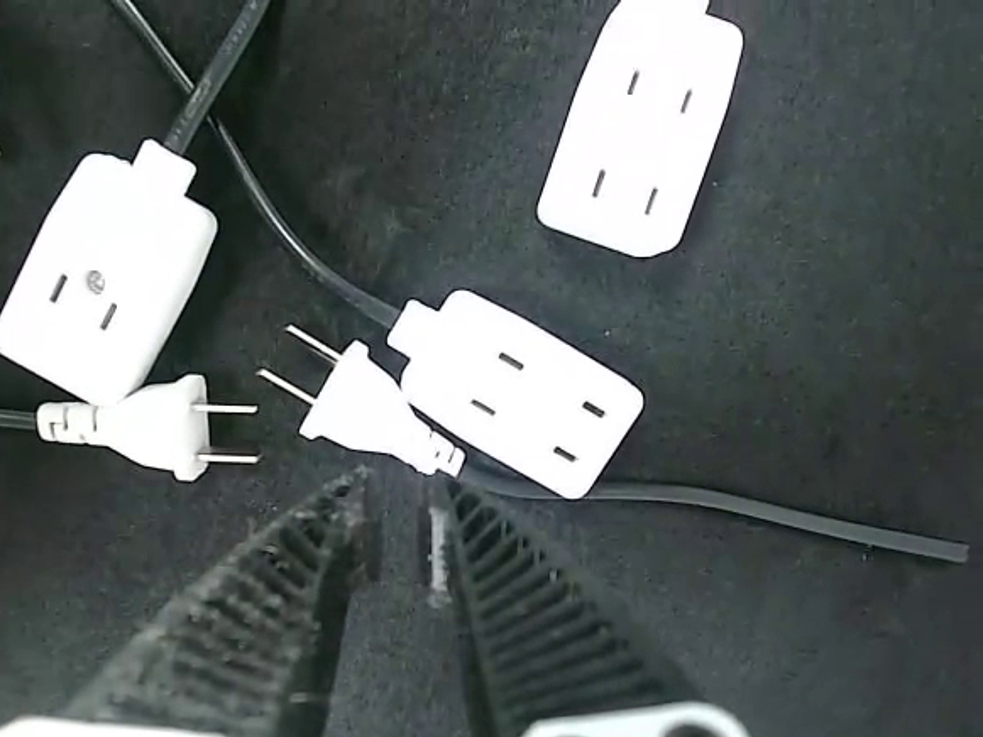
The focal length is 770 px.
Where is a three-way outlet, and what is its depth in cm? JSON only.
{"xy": [528, 393], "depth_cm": 16.9}
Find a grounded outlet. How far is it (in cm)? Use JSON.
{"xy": [104, 279], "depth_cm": 16.5}
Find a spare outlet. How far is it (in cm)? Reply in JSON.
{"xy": [643, 125], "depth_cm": 16.0}
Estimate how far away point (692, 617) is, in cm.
19.4
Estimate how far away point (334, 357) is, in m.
0.183
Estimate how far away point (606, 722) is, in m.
0.079
